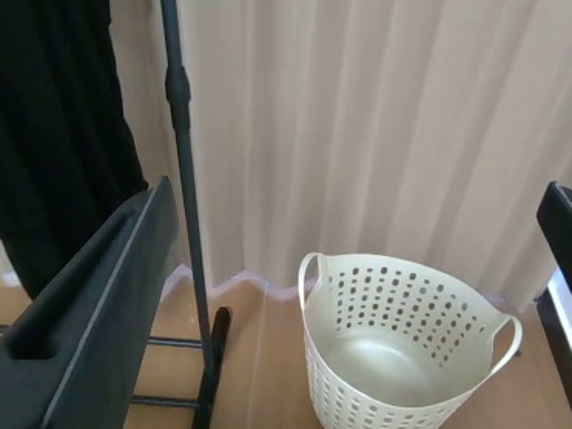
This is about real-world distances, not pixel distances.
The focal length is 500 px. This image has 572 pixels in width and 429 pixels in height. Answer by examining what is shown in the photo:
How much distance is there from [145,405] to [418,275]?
2.332 ft

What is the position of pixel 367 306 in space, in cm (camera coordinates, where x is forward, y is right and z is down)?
(128.6, 21.4, 24.1)

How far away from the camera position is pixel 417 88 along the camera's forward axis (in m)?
1.06

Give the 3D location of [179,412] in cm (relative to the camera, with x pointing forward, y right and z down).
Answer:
(113.3, -24.1, 45.1)

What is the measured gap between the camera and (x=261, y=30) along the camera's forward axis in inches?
36.84

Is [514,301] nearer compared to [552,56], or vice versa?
[552,56]

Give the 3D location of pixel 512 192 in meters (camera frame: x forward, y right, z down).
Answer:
(1.221, 0.575, -0.057)

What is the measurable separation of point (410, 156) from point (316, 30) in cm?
42.0

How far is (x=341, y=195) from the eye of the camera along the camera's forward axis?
1288 mm

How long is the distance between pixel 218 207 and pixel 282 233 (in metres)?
0.20

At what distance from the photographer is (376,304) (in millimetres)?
1279

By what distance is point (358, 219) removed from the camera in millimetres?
1343

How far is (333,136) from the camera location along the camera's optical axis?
1.14 metres

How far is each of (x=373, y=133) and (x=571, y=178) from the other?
1.527ft

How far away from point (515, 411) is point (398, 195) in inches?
24.49

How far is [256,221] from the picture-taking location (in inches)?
52.30

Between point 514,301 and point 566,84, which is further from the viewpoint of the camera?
point 514,301

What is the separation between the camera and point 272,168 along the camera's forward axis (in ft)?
3.96

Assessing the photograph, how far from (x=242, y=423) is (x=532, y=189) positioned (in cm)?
88.7

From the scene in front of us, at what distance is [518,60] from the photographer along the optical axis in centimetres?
102.1

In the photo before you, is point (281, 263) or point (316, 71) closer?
point (316, 71)
